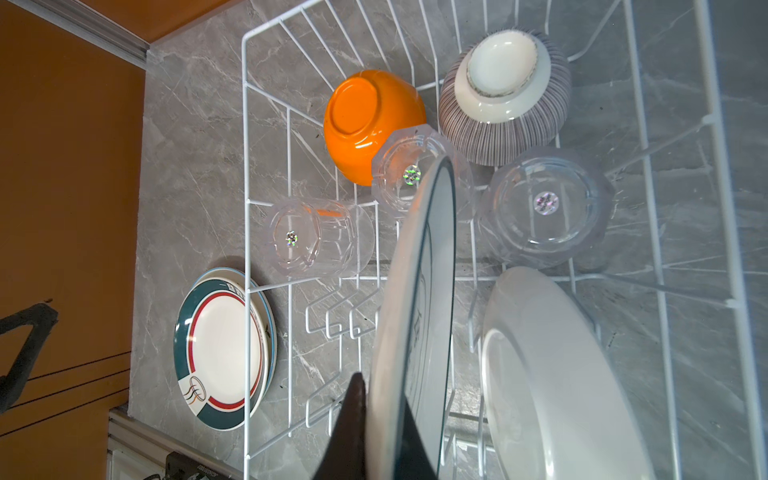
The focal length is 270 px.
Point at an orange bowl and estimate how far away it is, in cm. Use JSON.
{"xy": [374, 105], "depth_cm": 24.8}
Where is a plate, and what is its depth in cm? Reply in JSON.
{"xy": [561, 419], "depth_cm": 12.4}
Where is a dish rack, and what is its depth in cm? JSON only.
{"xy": [350, 301], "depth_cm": 34.1}
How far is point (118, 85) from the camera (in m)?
0.567
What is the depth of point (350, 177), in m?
0.298
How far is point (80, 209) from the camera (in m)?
0.516
